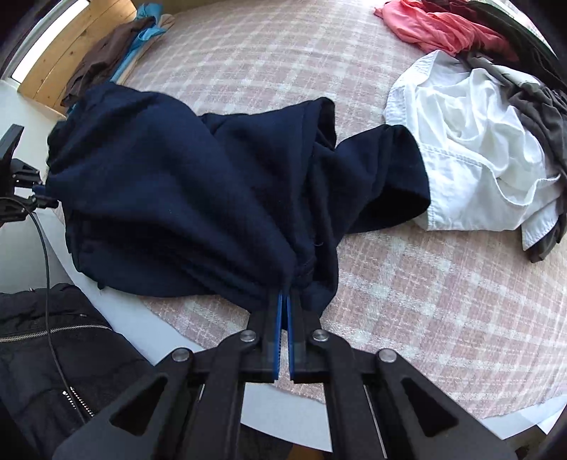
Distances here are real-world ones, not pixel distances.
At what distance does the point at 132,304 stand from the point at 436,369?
0.331 metres

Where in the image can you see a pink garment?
[442, 32]

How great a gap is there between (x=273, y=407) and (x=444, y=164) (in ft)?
0.853

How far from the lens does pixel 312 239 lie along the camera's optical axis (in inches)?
5.43

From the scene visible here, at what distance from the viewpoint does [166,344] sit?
0.189 metres

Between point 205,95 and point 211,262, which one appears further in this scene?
point 205,95

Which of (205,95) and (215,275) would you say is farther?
(205,95)

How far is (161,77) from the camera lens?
24.3 centimetres

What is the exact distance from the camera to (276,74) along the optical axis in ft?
0.659

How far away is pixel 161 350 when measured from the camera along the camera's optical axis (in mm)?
189

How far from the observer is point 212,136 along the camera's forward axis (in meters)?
0.137

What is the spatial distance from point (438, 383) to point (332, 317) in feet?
0.459

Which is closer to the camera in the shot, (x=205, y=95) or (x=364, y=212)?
(x=364, y=212)

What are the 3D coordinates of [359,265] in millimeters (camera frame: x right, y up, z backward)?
(59, -23, -165)

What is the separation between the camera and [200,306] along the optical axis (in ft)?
0.605

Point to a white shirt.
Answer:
(478, 159)

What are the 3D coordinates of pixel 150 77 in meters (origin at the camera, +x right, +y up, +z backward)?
(-0.234, 0.278, -0.250)

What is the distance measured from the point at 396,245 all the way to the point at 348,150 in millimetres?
85

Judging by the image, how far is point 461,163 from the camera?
0.399 ft
